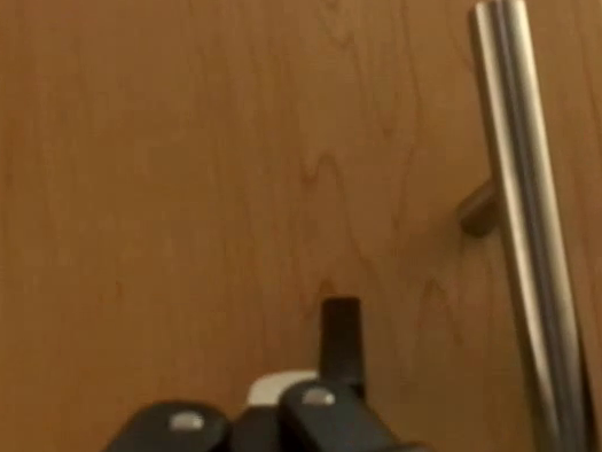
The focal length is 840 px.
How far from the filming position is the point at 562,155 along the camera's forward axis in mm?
195

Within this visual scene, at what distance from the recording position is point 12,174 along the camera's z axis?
0.17 m

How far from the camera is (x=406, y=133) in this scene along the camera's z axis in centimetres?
19.1

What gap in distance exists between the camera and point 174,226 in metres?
0.18

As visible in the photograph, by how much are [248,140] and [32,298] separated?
0.06 metres

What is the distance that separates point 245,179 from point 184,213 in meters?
0.01

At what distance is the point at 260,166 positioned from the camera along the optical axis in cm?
18.3

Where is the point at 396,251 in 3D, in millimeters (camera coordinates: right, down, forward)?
(21, 6, 183)

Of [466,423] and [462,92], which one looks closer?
[466,423]

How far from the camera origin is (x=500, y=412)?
0.576ft

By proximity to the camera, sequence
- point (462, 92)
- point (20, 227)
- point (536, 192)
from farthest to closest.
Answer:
point (462, 92), point (20, 227), point (536, 192)

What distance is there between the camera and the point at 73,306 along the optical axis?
169 mm

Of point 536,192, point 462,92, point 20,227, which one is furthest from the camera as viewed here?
point 462,92

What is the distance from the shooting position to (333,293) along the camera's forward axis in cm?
17.7

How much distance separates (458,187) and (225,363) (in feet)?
0.21

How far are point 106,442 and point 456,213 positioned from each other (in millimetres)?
88

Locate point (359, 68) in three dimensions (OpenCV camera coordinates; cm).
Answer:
(1.4, -3.6, 19.3)

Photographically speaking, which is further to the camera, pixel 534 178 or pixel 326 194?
pixel 326 194

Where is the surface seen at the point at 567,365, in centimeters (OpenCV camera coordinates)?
(4.6, 2.4, 14.2)

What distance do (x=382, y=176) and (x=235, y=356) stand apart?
0.169ft

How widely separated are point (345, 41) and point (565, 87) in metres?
0.05

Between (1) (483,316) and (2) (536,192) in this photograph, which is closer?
(2) (536,192)

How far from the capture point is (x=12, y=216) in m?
0.17
